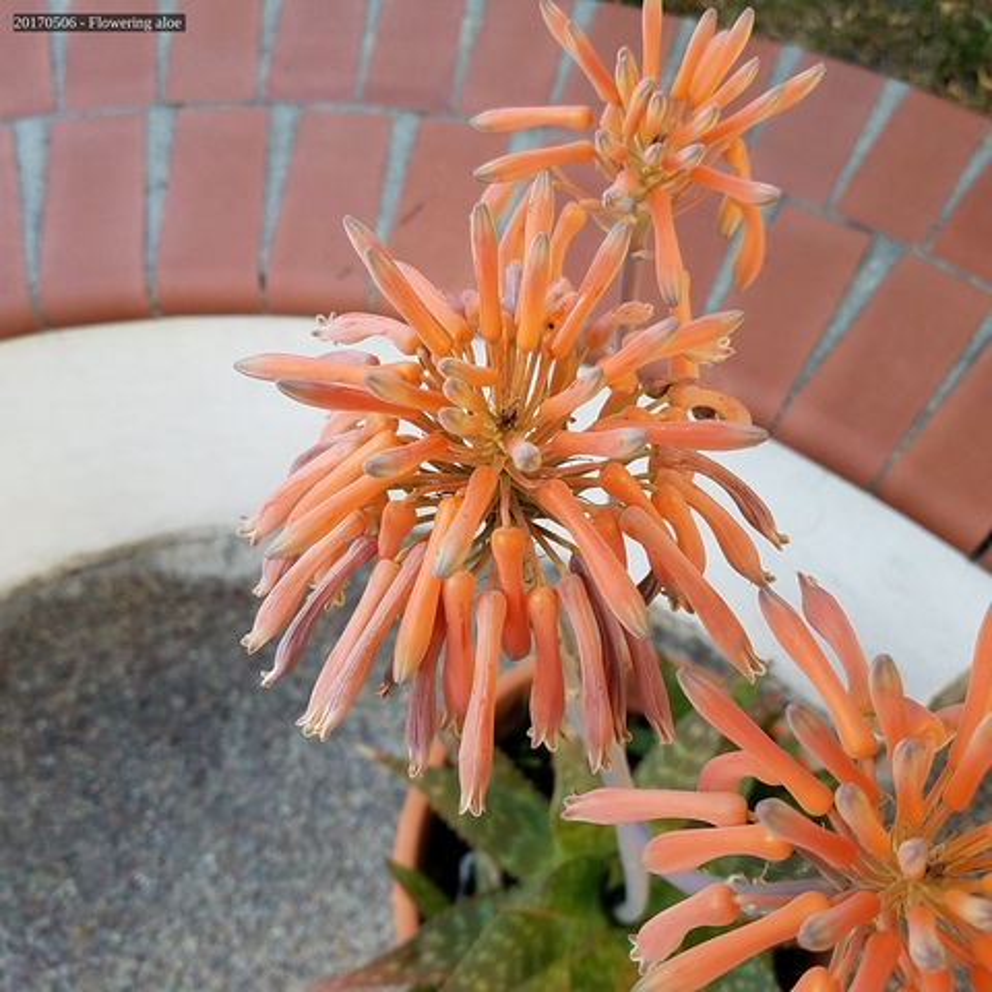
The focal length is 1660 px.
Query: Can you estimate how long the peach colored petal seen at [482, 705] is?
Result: My estimate is 3.7 cm.
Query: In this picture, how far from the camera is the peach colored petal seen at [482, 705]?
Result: It's roughly 27.7 cm from the lens.
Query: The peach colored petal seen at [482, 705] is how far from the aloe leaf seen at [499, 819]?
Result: Approximately 12.2 cm.
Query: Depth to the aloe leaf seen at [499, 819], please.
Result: Maybe 39.2 cm.
